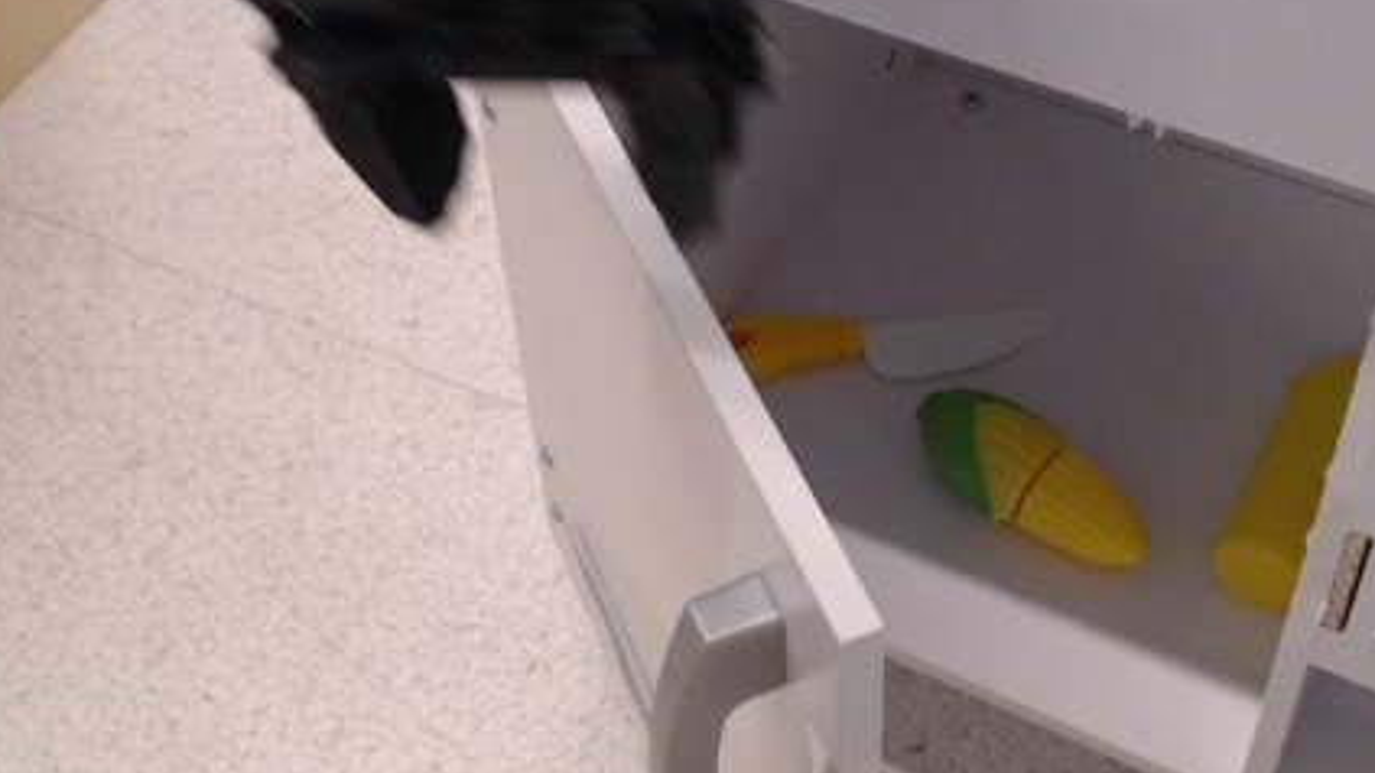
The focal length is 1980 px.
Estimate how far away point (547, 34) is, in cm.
37.5
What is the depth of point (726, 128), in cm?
40.2
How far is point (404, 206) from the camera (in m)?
0.41
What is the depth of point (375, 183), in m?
0.40
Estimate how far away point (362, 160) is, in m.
0.40
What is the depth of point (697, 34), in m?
0.36
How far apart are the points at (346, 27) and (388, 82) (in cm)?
1.5
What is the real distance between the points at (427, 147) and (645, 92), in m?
0.07
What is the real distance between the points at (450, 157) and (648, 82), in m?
0.08
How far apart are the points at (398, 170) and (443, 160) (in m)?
0.02
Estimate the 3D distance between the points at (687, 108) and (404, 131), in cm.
6.8
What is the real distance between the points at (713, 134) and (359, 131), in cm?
7.1
